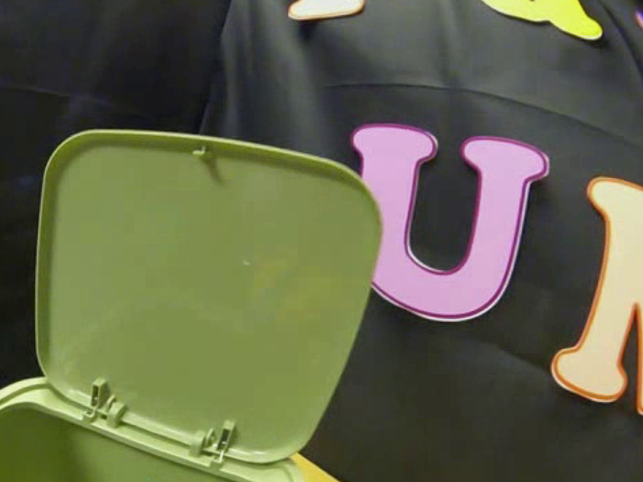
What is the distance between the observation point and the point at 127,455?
0.818 ft

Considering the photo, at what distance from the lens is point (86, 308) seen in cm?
25.6

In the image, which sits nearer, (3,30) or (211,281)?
(211,281)

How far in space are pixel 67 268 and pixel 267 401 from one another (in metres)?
0.170

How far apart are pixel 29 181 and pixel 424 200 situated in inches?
24.48

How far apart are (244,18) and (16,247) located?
2.354ft

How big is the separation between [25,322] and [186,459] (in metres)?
0.505

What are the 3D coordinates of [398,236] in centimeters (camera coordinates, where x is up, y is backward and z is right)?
(1.2, -68.2, 12.6)

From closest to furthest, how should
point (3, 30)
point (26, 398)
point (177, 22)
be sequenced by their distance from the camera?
1. point (26, 398)
2. point (3, 30)
3. point (177, 22)

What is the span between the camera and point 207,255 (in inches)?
9.76

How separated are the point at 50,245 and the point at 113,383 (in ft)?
0.402

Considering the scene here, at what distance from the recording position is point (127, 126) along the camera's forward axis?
682 mm

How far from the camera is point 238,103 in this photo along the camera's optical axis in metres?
0.810

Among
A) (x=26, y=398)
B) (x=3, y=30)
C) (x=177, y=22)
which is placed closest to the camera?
(x=26, y=398)

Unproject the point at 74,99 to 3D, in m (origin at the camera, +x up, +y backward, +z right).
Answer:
(0.297, -0.617, -0.378)

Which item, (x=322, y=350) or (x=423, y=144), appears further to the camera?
(x=423, y=144)

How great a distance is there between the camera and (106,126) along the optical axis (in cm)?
65.6

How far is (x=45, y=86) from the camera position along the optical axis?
585 millimetres

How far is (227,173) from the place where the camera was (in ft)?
0.792

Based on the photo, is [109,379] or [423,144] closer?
[109,379]

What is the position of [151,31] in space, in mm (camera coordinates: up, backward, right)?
(475, -704, -257)

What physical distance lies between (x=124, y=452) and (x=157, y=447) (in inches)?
1.19

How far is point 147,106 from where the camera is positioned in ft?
2.313
